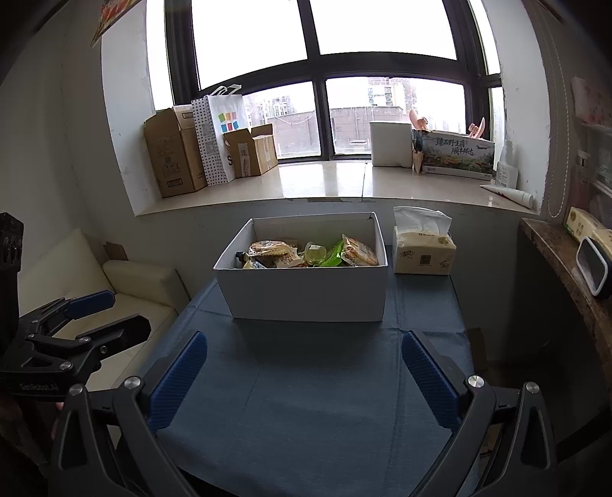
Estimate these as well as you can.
Tell me by how much the spot at (391, 294) is farther from the camera than the spot at (320, 433). Measure in meters.
Answer:
0.194 metres
What is the depth value of the spot at (389, 410) (meters)?
Answer:
0.257 metres
How far back from the lens is the spot at (424, 182) (meters)?
Answer:
0.623 metres
Report the depth value at the spot at (244, 400). Measure in meters.
Answer:
0.299 metres
